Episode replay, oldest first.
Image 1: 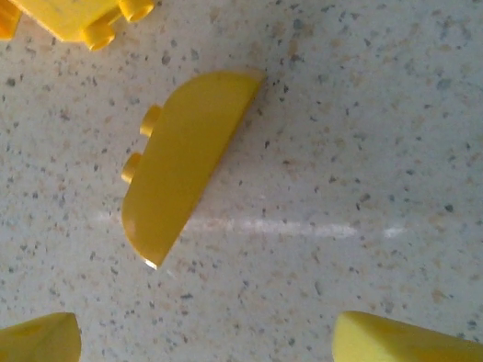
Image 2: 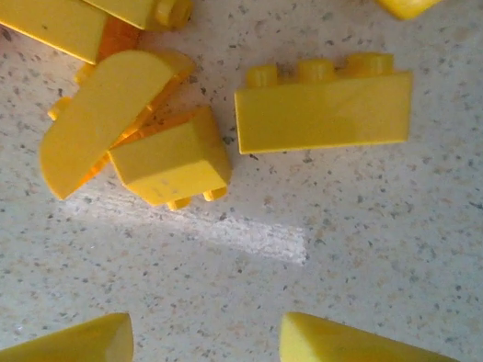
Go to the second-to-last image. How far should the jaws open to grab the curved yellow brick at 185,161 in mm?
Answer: Around 20mm across.
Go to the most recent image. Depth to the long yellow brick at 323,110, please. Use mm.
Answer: 102mm or so.
